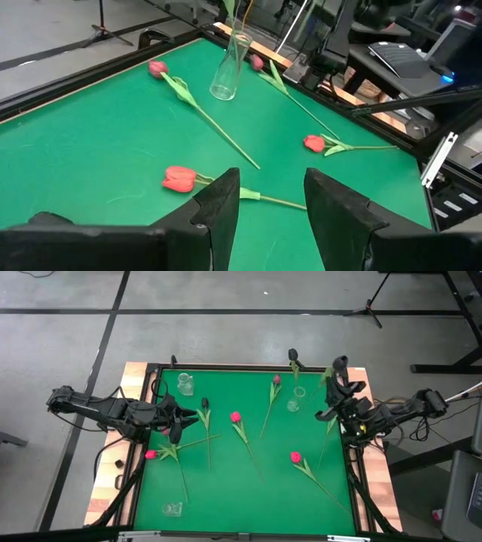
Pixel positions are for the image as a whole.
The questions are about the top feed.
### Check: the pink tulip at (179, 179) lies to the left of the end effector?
yes

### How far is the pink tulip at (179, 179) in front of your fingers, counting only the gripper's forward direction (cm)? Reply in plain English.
Measured along the approach axis, the fingertips are short of the pink tulip at (179, 179) by 21.5 centimeters.

